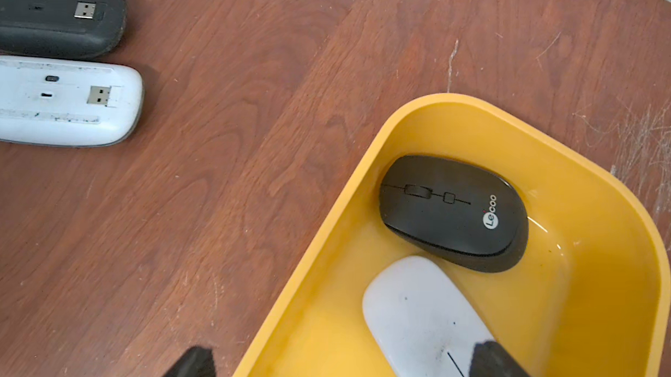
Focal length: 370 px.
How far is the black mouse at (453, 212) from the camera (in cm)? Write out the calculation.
Physical size: about 5.7 cm
Edge pixels: (437, 255), (472, 166)
Size in pixels = sqrt((472 - 437)^2 + (255 - 166)^2) = 96 px
Depth = focal length * physical size / size in pixels = 370 * 5.7 / 96 = 22.0 cm
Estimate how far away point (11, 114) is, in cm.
22.6
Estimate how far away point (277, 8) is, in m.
0.308
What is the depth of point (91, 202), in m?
0.237
